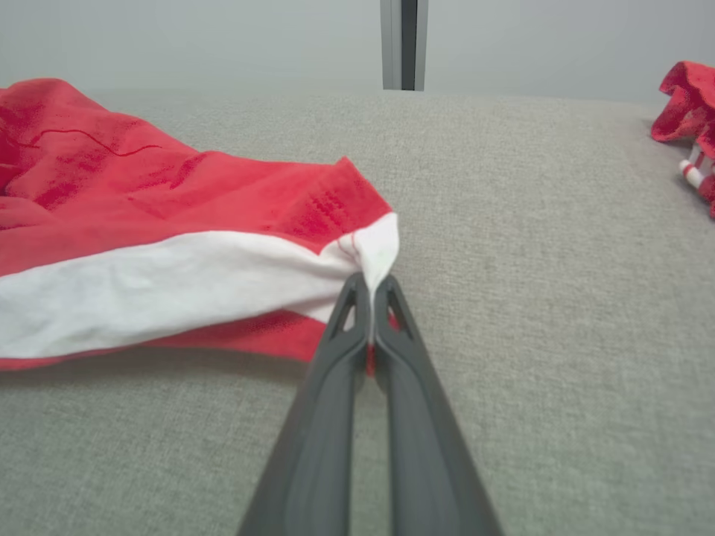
Prompt: Which one is closer up, the spot at x=683, y=190 or the spot at x=628, y=53?
Response: The spot at x=683, y=190 is the nearer one.

Prompt: What distance is the spot at x=209, y=117 from the camera at? Roughly is fine.
Response: Depth: 33 cm.

Prompt: What's the depth to the spot at x=373, y=517? Roughly is fine.
Response: It's 11 cm away.

Prompt: Is the spot at x=704, y=227 further back in the scene than the spot at x=112, y=471?
Response: yes

Prompt: Does the spot at x=273, y=423 lie beyond 24 cm of the camera?
Response: no

Prompt: Can you estimate how far the spot at x=373, y=517 is from the spot at x=704, y=227? Roughly is fine.
Response: It's about 21 cm.

